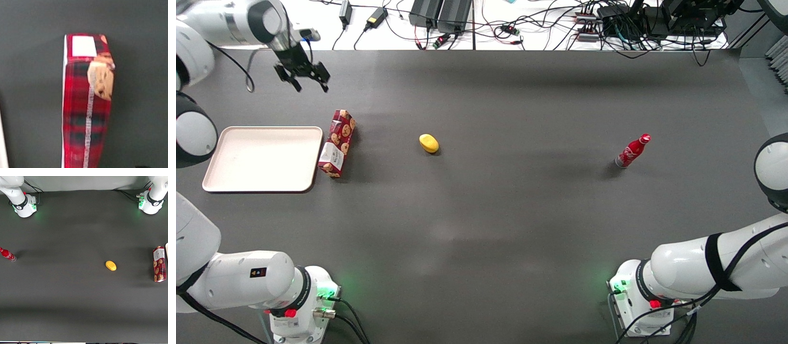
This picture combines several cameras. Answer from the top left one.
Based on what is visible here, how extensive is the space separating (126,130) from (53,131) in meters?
0.082

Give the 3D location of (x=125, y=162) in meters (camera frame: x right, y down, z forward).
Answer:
(0.047, 0.091, 0.388)

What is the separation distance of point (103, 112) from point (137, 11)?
0.112 metres

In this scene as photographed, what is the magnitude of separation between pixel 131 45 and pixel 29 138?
0.491ft

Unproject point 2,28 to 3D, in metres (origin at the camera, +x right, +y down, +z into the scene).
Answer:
(-0.080, -0.055, 0.315)

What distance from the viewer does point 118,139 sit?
0.376 meters

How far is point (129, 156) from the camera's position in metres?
0.385

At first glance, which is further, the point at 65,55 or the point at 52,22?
the point at 52,22

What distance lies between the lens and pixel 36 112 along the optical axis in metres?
0.352

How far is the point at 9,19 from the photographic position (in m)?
0.312

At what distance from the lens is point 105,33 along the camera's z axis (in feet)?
1.076

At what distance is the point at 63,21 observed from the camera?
319 mm

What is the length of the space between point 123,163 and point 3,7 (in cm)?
22.1

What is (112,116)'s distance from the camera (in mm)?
364

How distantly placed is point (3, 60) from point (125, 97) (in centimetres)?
13.5

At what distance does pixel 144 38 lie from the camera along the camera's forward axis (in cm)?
33.5

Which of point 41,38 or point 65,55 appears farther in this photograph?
point 41,38

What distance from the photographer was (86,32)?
1.067 ft

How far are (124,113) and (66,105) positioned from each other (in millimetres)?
108

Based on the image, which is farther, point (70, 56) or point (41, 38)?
point (41, 38)

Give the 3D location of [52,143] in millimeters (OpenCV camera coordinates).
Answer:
(-36, 66, 368)
